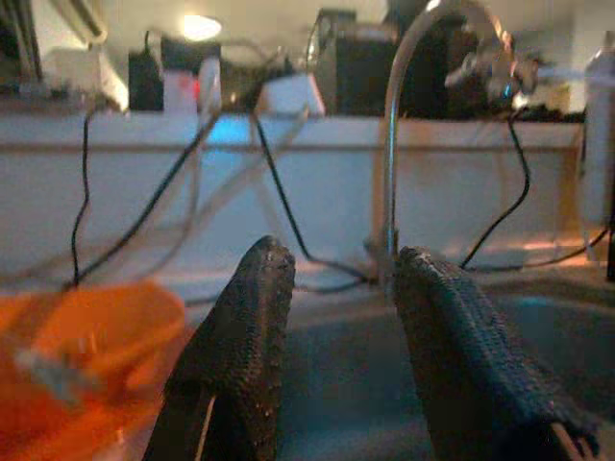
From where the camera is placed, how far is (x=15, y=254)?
0.456 meters

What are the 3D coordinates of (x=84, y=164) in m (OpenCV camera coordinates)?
(-0.265, -0.085, 0.463)

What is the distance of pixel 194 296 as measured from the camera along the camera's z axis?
1.696 feet

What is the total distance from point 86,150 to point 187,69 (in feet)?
0.574

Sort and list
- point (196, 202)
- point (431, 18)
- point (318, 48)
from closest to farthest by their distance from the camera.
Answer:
point (431, 18) → point (196, 202) → point (318, 48)

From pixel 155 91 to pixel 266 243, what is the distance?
0.522m

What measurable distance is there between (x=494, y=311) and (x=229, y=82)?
20.30 inches

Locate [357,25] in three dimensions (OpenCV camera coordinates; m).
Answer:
(0.085, -0.352, 0.646)

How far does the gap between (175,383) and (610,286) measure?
2.188 ft

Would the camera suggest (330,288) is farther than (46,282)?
Yes

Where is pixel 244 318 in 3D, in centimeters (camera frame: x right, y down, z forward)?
(-1.1, 1.5, 6.9)

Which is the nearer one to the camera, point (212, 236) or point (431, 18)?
point (431, 18)

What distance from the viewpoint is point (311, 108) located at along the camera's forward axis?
50.3 cm

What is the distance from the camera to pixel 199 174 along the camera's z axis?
1.682 ft

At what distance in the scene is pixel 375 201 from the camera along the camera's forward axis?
1.889 ft

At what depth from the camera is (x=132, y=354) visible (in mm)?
248

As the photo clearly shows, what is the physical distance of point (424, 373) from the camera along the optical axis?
0.256 ft

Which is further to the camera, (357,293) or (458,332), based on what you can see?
(357,293)

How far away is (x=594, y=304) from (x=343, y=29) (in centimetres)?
55.5

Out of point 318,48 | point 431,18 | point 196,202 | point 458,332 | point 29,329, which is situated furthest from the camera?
point 318,48

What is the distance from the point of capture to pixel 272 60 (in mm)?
529

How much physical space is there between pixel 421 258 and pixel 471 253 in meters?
0.604

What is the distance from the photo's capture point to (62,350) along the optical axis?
0.352m
